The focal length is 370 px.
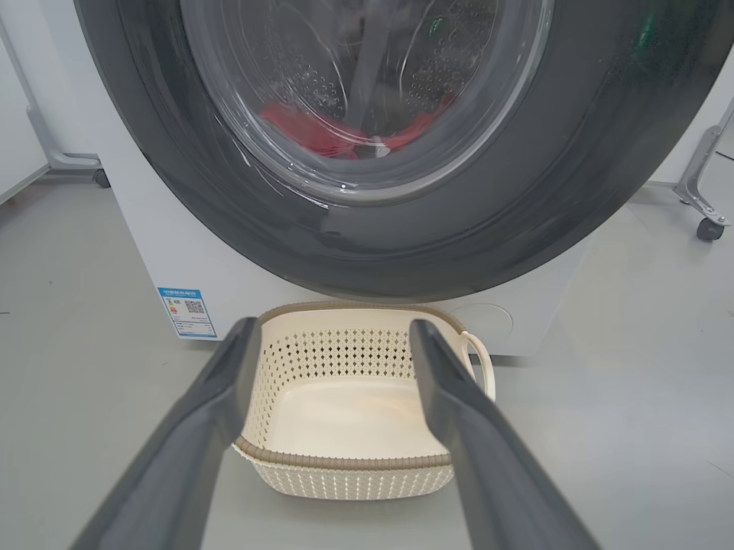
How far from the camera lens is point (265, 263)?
409mm

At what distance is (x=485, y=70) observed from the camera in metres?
0.373

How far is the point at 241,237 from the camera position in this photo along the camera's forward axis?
1.351 ft

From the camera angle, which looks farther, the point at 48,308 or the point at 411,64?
the point at 48,308

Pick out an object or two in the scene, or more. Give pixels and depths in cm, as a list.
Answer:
- blue label (186,312): 56.5 cm
- basket (349,477): 35.0 cm
- wheeled frame leg (696,191): 102.8 cm
- clothes (311,138): 42.8 cm
- washing machine (159,230): 47.7 cm

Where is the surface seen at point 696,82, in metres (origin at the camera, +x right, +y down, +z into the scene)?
(0.188, -0.110, 0.221)

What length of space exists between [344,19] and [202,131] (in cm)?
18.8

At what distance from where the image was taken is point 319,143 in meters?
0.429

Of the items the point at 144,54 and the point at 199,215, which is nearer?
the point at 144,54

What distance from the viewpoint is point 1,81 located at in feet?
2.827

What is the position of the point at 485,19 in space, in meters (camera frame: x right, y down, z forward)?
(0.108, -0.234, 0.353)

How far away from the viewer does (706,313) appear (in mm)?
745

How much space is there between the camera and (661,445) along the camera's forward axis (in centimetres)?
51.6

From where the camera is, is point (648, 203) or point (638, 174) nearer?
point (638, 174)

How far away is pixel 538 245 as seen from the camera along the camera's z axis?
1.035 ft

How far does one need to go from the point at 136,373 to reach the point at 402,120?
550 millimetres

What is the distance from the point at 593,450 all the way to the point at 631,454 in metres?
0.049

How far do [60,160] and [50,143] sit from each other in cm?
5.3
